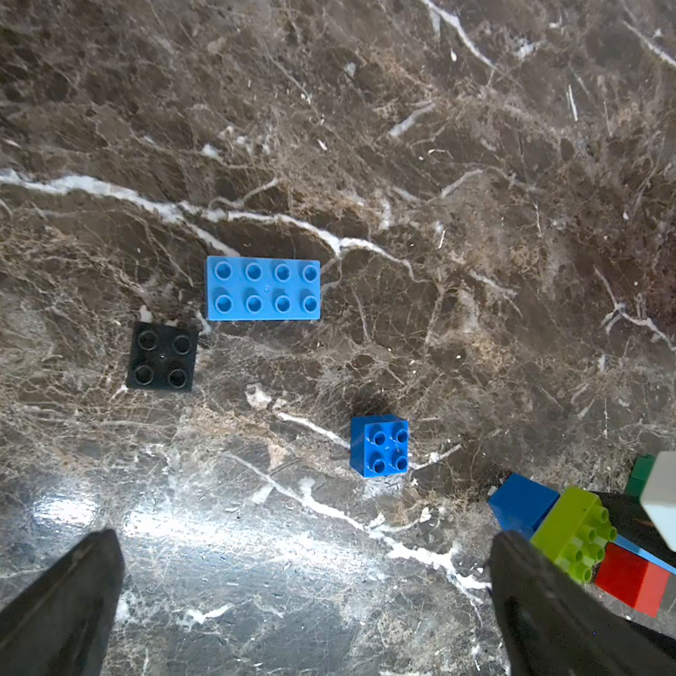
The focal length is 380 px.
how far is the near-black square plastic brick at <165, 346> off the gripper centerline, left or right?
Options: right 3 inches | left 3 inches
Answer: left 3 inches
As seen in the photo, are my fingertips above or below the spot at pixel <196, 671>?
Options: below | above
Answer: above
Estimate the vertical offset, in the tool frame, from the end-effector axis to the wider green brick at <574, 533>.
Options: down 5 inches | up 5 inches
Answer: down 5 inches
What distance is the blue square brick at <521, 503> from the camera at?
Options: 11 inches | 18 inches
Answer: 11 inches
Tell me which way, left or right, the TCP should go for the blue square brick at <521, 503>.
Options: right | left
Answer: right
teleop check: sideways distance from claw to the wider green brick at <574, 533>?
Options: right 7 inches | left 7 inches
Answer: right 7 inches
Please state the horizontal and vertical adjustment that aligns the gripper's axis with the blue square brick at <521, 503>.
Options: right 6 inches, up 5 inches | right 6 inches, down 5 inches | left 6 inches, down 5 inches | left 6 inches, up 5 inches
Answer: right 6 inches, down 5 inches
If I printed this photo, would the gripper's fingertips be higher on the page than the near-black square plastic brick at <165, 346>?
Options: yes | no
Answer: no
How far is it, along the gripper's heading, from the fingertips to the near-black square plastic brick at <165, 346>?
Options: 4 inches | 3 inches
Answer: 4 inches
